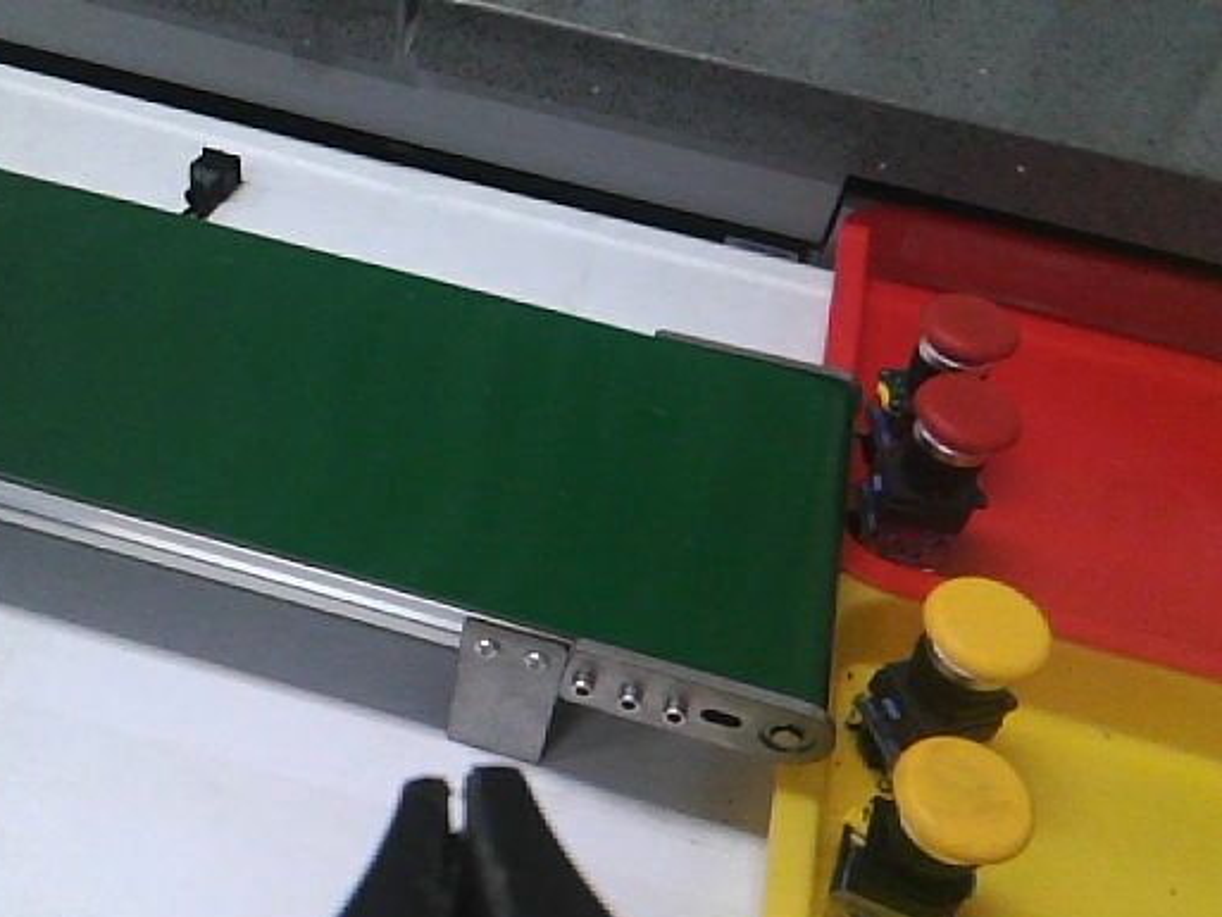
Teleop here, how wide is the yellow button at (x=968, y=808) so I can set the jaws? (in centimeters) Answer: 3.5
